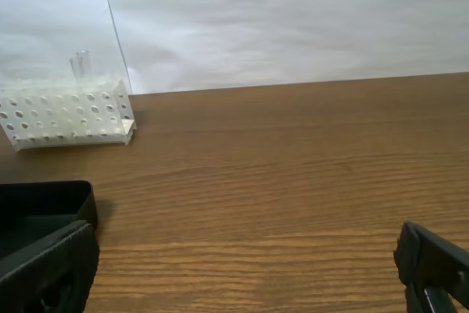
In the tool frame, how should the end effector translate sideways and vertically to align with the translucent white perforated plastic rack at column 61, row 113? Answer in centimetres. Left by 27.3 centimetres, down by 9.7 centimetres
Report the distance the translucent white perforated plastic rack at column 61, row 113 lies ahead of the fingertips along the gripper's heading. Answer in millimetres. 335 millimetres
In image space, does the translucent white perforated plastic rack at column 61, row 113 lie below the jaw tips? No
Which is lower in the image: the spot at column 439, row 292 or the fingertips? The spot at column 439, row 292
